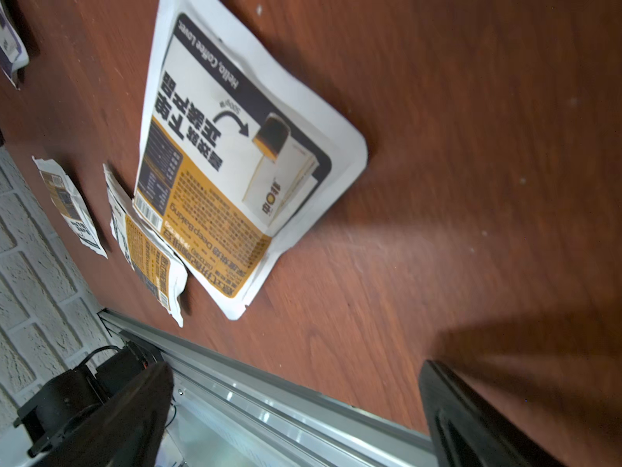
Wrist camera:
Which of the surface at column 367, row 383 or the surface at column 454, row 170 is the shorter distance from the camera? Answer in a sentence.
The surface at column 454, row 170 is closest.

Which of the surface at column 9, row 196 or the surface at column 511, row 408 is the shorter distance from the camera? Answer in a sentence.
The surface at column 511, row 408 is closest.

Which of the surface at column 442, row 123 or the surface at column 287, row 323 is the shorter distance from the camera? Answer in a sentence.
The surface at column 442, row 123 is closest.

Estimate the true distance between the surface at column 9, row 196 and the surface at column 367, row 383. Answer in a sentence.
My estimate is 82.6 cm.

Distance of the surface at column 337, row 139 from the lens? Tell me briefly.
Roughly 8.5 cm.

